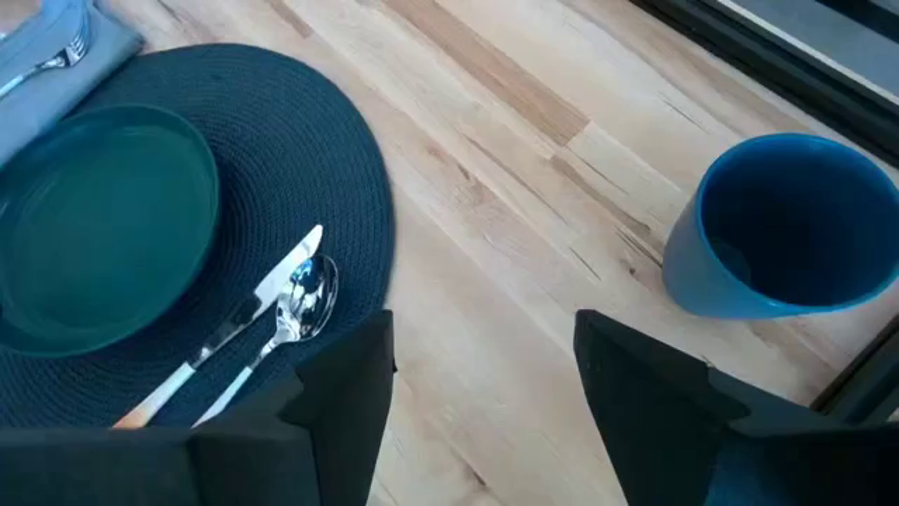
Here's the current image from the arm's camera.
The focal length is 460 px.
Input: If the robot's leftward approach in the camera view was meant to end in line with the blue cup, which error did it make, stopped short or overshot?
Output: Overshot.
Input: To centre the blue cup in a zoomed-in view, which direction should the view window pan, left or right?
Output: Right.
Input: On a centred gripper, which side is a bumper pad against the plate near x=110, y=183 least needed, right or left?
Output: Right.
